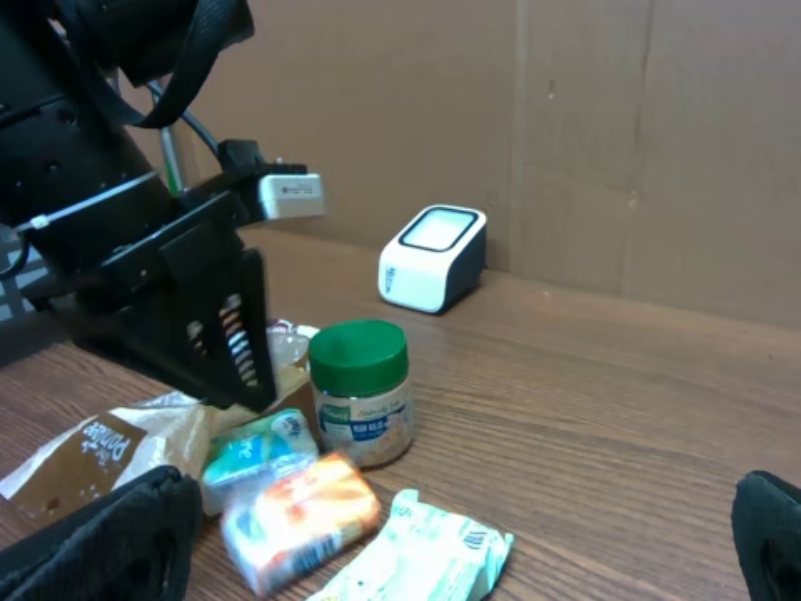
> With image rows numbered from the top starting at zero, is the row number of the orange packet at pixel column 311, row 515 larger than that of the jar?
yes
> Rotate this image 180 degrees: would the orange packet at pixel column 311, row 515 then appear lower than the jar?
no
